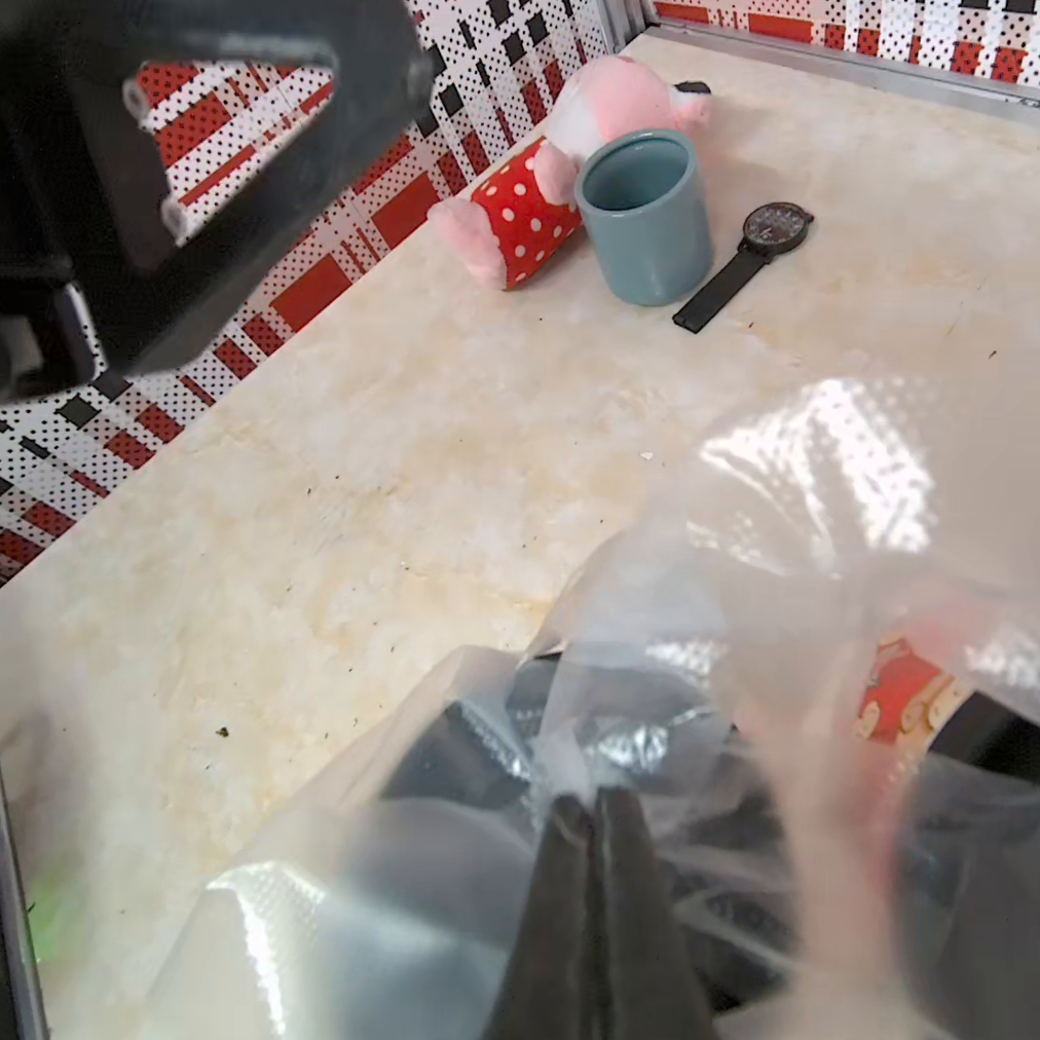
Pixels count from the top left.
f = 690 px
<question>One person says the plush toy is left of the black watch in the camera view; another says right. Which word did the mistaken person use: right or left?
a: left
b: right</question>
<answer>b</answer>
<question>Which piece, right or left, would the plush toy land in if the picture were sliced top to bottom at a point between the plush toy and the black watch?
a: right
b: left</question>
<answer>b</answer>
